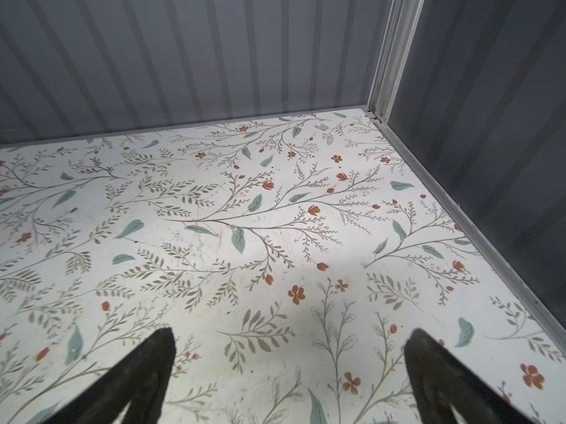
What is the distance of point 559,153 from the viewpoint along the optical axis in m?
0.225

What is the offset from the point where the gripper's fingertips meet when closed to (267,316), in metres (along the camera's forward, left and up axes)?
(0.127, 0.016, -0.042)

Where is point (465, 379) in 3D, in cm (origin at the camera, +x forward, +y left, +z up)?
(6.5, -5.0, -4.3)

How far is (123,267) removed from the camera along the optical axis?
0.258m

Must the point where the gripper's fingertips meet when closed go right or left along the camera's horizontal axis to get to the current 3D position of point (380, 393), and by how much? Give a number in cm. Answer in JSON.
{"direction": "right", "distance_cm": 7.3}

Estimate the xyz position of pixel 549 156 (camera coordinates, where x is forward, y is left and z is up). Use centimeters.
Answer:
(23.2, -27.3, 5.3)

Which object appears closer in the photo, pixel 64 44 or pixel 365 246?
pixel 365 246

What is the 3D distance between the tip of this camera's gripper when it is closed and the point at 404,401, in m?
0.152

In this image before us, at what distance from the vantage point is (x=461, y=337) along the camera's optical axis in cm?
20.6

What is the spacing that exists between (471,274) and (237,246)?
0.820ft

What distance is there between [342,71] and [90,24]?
40.6 centimetres

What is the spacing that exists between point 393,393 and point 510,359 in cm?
10.7

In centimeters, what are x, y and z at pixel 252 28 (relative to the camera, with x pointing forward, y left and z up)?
(37.8, 4.9, 27.8)

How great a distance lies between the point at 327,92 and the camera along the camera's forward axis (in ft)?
1.555

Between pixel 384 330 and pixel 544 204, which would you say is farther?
pixel 544 204

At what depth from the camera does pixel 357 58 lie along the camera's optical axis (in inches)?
17.24

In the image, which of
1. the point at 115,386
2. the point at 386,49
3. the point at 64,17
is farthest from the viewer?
the point at 386,49

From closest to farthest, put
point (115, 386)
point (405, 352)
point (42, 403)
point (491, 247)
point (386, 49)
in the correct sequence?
point (115, 386), point (405, 352), point (42, 403), point (491, 247), point (386, 49)

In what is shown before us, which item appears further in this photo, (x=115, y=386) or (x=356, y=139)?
(x=356, y=139)

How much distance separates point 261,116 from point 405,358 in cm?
46.8

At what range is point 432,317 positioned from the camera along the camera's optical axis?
0.217 m

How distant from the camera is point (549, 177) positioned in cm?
23.5

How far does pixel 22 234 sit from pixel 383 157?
18.92 inches

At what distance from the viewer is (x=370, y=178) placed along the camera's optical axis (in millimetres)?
338

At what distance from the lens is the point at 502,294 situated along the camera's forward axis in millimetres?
228

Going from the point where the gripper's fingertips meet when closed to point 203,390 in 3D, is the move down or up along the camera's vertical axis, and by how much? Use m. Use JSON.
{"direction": "down", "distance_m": 0.081}

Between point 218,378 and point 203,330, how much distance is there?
3.9cm
